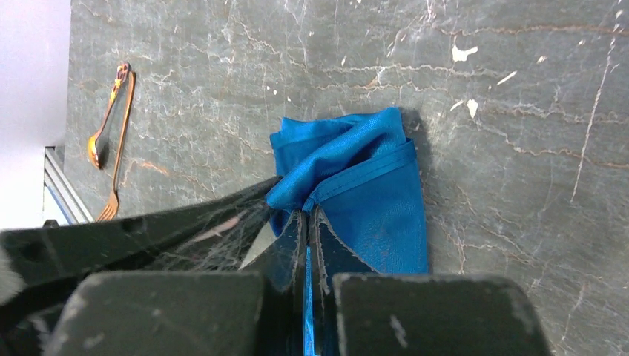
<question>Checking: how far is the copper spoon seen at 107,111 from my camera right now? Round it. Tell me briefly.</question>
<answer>Somewhere near 0.37 m.</answer>
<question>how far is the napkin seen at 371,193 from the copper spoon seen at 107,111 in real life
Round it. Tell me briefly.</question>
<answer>~0.35 m</answer>
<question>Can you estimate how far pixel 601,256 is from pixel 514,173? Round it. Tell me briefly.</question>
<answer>Around 0.04 m.</answer>
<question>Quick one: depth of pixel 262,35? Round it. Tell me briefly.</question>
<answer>Depth: 0.22 m.</answer>
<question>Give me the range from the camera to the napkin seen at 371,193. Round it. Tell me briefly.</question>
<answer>It's 0.15 m away.</answer>
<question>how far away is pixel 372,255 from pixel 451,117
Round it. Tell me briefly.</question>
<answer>I get 0.08 m.</answer>
